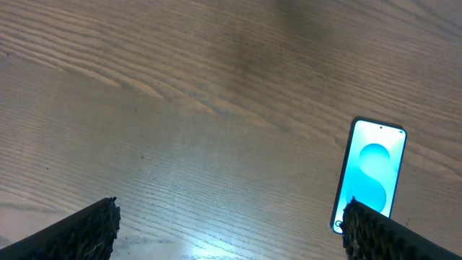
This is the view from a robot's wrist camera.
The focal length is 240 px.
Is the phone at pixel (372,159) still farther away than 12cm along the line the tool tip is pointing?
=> Yes
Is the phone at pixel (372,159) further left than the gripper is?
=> No
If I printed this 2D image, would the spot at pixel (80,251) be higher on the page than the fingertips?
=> No
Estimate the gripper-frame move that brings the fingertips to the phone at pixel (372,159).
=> Right: 18.9cm, down: 10.1cm, forward: 19.5cm
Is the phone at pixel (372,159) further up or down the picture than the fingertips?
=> Up
